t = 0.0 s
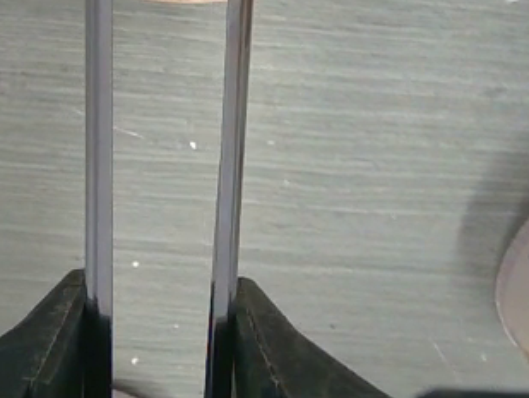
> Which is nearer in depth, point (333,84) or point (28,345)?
Point (28,345).
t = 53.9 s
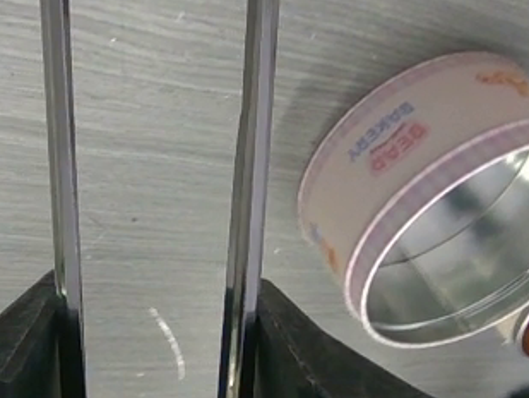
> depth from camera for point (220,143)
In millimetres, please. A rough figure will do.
300 millimetres.
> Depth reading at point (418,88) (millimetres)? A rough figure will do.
309 millimetres.
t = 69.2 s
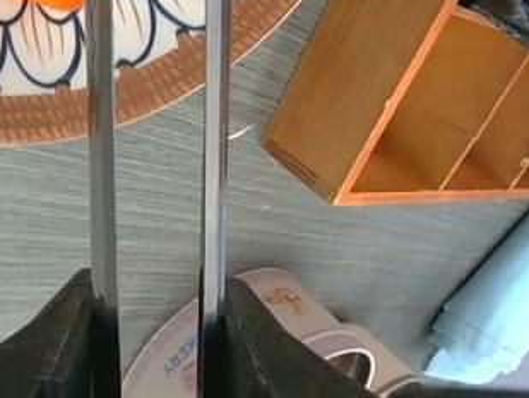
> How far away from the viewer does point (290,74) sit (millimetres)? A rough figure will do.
297 millimetres.
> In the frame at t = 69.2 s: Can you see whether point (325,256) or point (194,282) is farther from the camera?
Point (325,256).
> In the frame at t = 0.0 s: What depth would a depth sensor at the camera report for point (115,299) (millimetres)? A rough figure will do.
354 millimetres.
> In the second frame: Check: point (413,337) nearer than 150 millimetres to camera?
Nope.
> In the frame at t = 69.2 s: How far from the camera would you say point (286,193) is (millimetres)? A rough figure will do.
353 millimetres.
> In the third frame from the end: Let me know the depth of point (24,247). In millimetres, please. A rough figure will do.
333 millimetres.
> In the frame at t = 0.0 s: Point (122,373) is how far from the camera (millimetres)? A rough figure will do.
378 millimetres.
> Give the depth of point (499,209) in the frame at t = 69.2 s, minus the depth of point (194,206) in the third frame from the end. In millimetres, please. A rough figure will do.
246 millimetres.
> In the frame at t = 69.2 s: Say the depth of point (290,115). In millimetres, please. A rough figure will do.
300 millimetres.
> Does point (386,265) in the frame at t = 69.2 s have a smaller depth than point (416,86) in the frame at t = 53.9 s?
Nope.
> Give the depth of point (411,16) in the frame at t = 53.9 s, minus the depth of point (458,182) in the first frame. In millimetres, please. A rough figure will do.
-45 millimetres.
